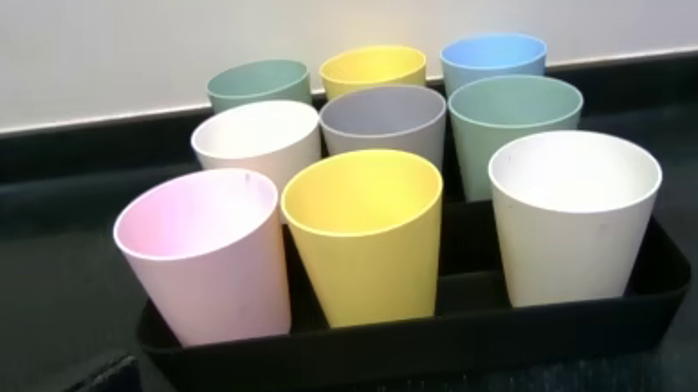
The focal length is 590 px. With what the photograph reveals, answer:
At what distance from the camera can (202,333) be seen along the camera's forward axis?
0.878 ft

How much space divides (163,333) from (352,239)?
0.119m

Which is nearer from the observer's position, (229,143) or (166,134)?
(229,143)

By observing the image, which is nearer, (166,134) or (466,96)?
(466,96)

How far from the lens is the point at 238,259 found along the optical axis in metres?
0.252

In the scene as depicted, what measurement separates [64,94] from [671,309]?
0.475m

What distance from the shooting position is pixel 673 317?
0.857 ft

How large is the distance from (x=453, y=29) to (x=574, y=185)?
0.716ft

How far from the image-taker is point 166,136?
505 mm

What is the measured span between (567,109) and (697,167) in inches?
5.81

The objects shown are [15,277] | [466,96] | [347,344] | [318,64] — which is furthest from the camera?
[318,64]

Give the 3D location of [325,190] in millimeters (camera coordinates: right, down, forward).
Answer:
(-11, -3, 295)

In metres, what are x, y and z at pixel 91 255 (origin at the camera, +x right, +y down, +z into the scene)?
(-0.180, 0.042, 0.421)

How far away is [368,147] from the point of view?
0.326 meters

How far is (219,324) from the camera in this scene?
264mm

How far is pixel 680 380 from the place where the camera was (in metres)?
0.255

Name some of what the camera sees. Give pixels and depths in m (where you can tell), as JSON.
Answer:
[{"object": "pink cup", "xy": [201, 253]}, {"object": "grey cup", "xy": [383, 127]}, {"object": "cream cup", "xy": [258, 143]}, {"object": "yellow cup", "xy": [363, 232]}, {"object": "light blue cup", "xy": [493, 58]}, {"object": "white cup", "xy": [574, 217], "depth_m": 0.236}]

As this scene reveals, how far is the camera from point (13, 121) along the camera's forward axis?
1.693 ft
